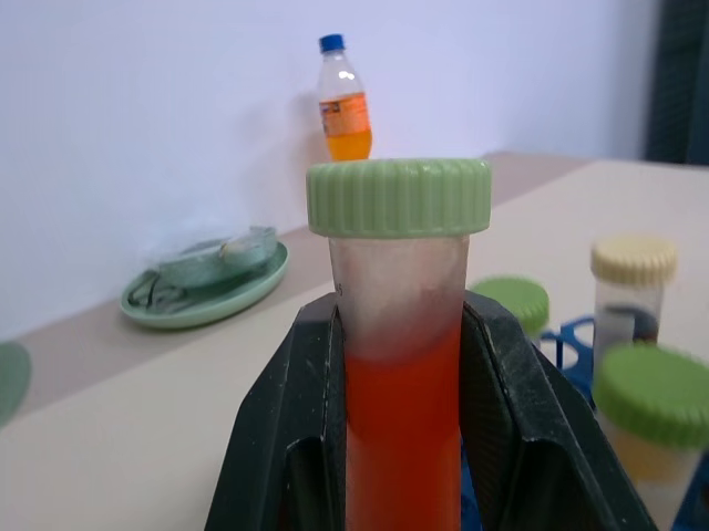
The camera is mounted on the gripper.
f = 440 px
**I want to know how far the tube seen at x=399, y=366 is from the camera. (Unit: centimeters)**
Somewhere near 8.0cm.

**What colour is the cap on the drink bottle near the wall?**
The cap on the drink bottle is blue.

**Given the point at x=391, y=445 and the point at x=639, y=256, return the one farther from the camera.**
The point at x=639, y=256 is farther.

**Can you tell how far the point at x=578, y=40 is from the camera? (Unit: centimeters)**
The point at x=578, y=40 sits about 88.9cm away.

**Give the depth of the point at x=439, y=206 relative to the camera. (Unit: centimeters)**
About 6.9cm.

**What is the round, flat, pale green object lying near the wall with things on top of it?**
A plate

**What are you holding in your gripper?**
I'm holding a capped plastic tube with red liquid in it.

